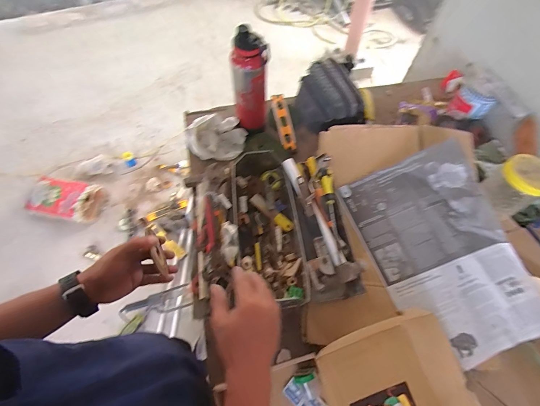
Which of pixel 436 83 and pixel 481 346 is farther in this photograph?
pixel 436 83

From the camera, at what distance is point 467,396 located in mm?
512

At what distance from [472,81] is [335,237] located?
678mm

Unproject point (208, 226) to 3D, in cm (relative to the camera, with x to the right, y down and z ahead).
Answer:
(-14.6, 5.5, 66.3)

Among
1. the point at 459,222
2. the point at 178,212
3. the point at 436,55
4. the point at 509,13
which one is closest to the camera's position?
the point at 459,222

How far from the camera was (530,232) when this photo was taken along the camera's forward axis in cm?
74.1

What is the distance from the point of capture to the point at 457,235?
0.65 meters

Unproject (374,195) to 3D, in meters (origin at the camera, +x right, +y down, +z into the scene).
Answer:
(0.267, -0.019, 0.718)

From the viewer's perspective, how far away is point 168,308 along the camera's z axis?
4.678 feet

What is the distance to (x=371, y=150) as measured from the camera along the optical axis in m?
0.79

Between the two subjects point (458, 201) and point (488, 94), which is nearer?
point (458, 201)

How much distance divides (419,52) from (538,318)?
103.4 cm

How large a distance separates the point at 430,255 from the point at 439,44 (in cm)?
87.5

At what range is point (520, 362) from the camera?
1.911ft

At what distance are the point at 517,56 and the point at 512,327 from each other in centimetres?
73.7

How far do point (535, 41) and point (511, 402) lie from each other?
875mm

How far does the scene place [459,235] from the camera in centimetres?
65.4

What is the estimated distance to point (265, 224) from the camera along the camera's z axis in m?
0.73

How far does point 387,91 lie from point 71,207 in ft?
6.04

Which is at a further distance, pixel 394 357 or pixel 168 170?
pixel 168 170

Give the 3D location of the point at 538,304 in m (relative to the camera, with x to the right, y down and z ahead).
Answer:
(0.577, 0.218, 0.602)

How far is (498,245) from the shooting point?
2.122 ft

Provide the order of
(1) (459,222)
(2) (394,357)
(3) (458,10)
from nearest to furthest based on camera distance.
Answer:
(2) (394,357) < (1) (459,222) < (3) (458,10)
